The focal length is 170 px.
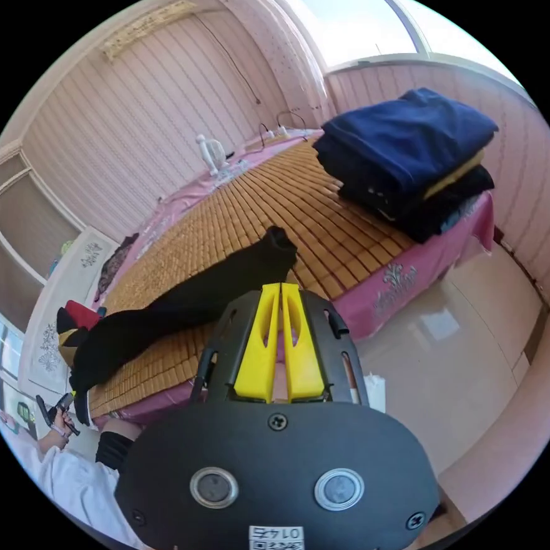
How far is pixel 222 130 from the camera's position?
51.85 inches

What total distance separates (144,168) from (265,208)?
1736 mm

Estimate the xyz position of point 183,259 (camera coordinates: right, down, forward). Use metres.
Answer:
(-0.283, -0.051, 0.502)

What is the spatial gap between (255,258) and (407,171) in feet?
0.93

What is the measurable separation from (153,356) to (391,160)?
54.6cm

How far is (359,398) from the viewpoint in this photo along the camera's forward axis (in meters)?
0.05

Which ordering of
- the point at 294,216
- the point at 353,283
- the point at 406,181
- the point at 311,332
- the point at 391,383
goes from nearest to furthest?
1. the point at 311,332
2. the point at 406,181
3. the point at 353,283
4. the point at 294,216
5. the point at 391,383

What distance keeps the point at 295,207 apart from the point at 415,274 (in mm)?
282

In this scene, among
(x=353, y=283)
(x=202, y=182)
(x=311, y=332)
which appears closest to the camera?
(x=311, y=332)

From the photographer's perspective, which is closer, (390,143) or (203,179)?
(390,143)

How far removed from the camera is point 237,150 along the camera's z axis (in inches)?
49.94

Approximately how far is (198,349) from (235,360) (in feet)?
0.87

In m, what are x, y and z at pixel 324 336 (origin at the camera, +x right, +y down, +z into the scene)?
(0.022, 0.028, 0.074)

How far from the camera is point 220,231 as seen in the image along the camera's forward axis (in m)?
0.48

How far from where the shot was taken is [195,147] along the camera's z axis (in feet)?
4.43

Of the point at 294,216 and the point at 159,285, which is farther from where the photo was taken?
the point at 159,285

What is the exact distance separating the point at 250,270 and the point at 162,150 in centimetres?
181.4

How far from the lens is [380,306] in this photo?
253mm

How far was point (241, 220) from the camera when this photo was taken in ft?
1.53

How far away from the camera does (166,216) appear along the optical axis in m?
1.01

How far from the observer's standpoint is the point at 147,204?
1.48m

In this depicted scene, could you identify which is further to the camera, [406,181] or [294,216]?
[294,216]

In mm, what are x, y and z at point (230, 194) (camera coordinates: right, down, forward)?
(-178, -320, 644)
